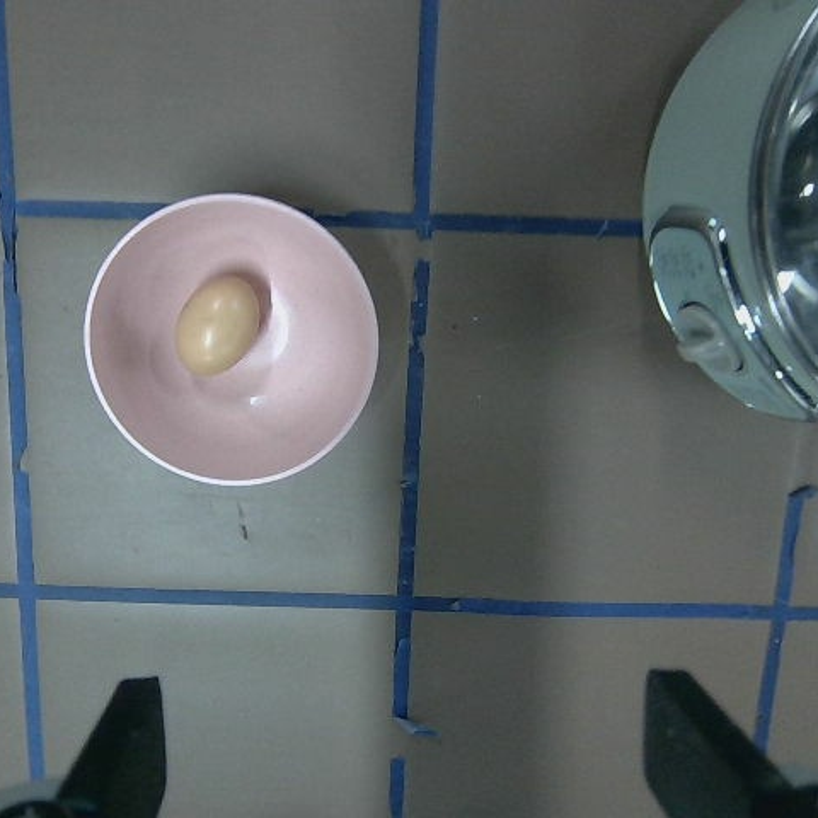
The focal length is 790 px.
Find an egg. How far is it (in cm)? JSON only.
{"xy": [217, 331], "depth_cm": 43.4}
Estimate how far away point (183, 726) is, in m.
0.52
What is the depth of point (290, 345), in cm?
46.2
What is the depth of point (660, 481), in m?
0.48
